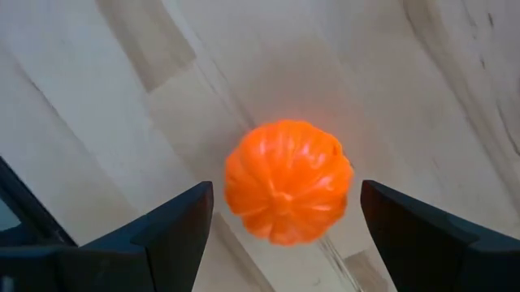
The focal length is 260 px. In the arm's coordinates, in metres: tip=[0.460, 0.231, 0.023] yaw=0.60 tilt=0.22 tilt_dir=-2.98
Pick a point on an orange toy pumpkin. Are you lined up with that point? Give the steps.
Orange toy pumpkin: at (289, 182)
Where the gripper would land: (289, 191)
Offset right in the picture ≈ 0.001 m
Offset up in the picture ≈ 0.009 m
Picture right, in the arm's axes = (cos(yaw), sin(yaw)) = (cos(0.60), sin(0.60)) = (0.825, 0.565)
Picture up, in the arm's axes = (-sin(yaw), cos(yaw)) = (-0.565, 0.825)
Move = offset right · picture right + offset up · picture up = 0.001 · (0.825, 0.565) + 0.009 · (-0.565, 0.825) = (-0.004, 0.008) m
Target = tip + move = (0.460, 0.231) + (-0.004, 0.008) = (0.456, 0.239) m
Length of the move = √((-0.004)² + 0.008²) = 0.009 m
Lined up (within 0.02 m)? 0.009 < 0.02, so yes
